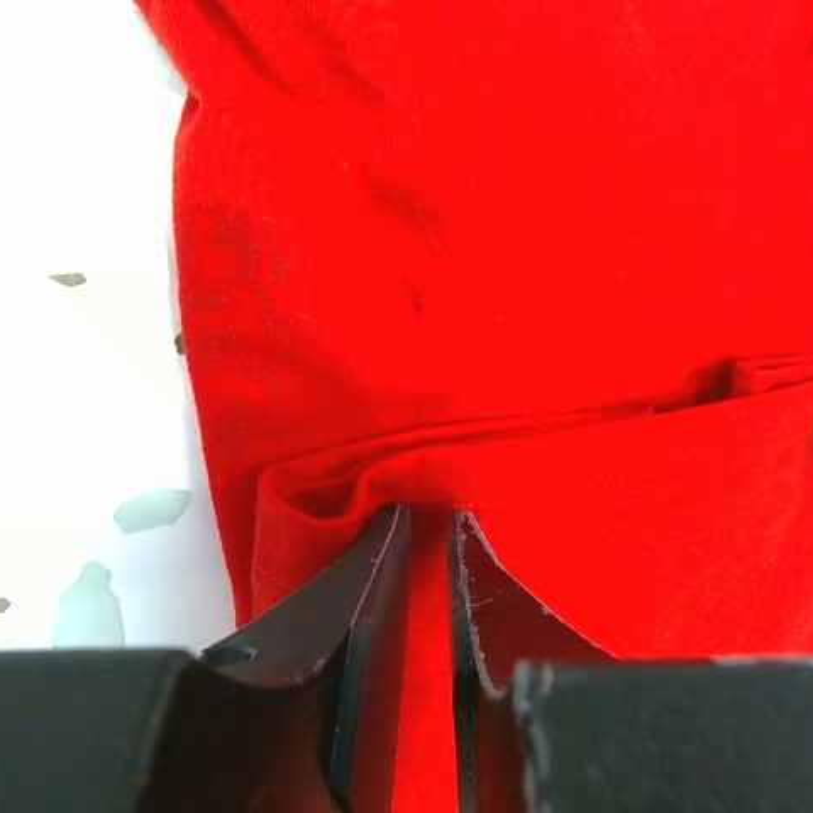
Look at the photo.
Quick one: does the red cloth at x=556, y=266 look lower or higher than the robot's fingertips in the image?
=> higher
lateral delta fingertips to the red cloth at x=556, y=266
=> right 3.0 cm
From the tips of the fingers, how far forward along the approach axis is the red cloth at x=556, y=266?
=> 4.6 cm
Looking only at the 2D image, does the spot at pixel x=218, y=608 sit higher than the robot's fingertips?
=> no
